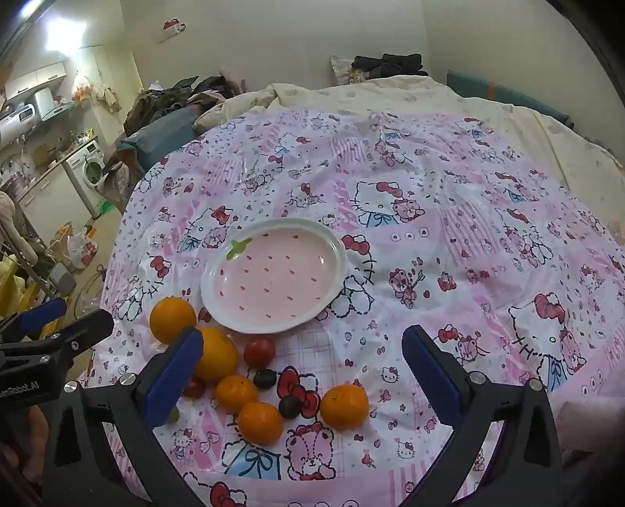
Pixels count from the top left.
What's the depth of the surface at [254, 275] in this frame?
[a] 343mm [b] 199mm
a
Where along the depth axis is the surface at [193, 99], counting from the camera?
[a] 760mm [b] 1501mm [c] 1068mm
a
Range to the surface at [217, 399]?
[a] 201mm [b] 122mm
a
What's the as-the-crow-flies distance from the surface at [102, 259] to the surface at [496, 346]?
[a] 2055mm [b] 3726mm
a
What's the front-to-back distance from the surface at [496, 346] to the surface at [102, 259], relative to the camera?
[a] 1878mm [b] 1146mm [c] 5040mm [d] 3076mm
b
